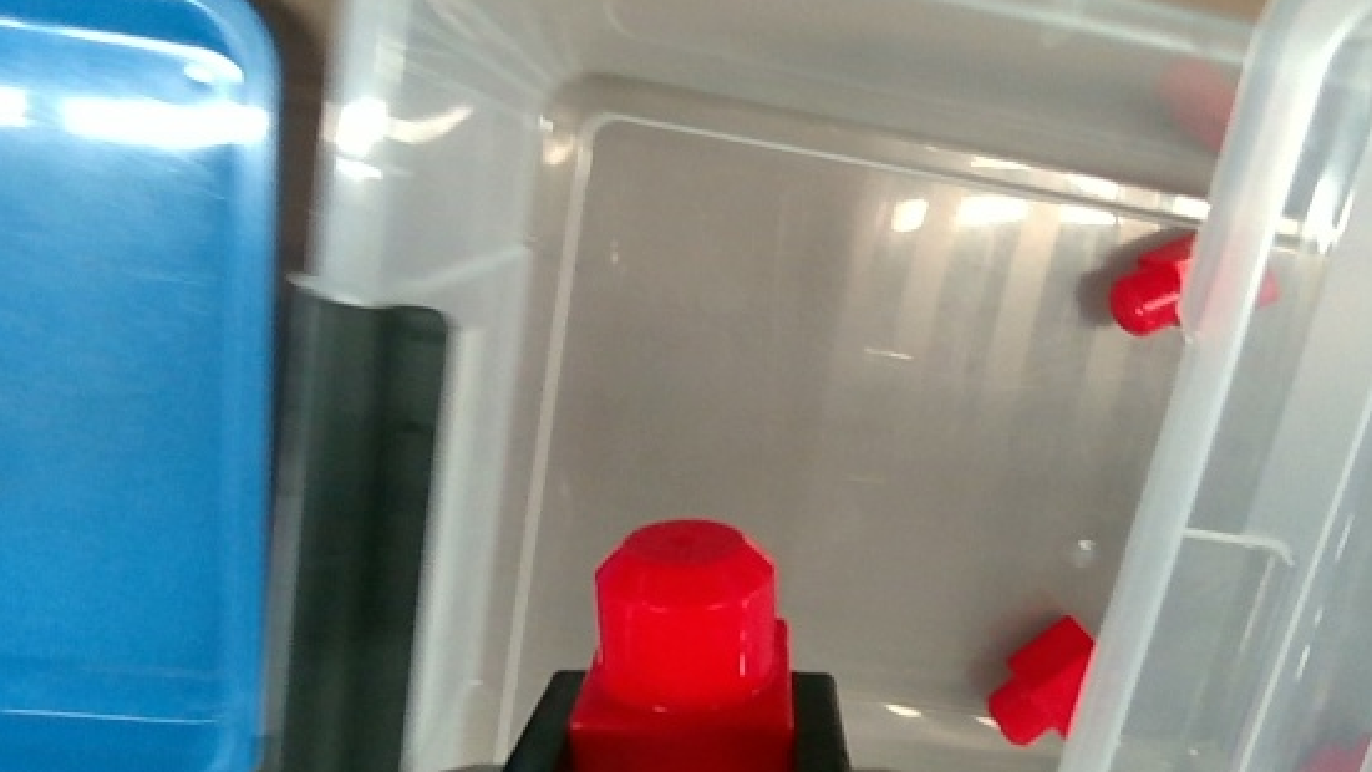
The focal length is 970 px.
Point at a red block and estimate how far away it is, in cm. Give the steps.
Pixel: (683, 708)
Endpoints: (571, 729), (793, 729)
Span in pixels = 793 - 571 = 222 px
Actual span: about 3.1 cm
Distance from the camera = focal length * actual span / span in pixels = 970 * 3.1 / 222 = 13.5 cm
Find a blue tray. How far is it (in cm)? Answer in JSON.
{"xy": [108, 78], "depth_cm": 36.1}
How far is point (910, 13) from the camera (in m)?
0.246
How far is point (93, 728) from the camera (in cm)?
41.0
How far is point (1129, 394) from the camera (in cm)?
42.7
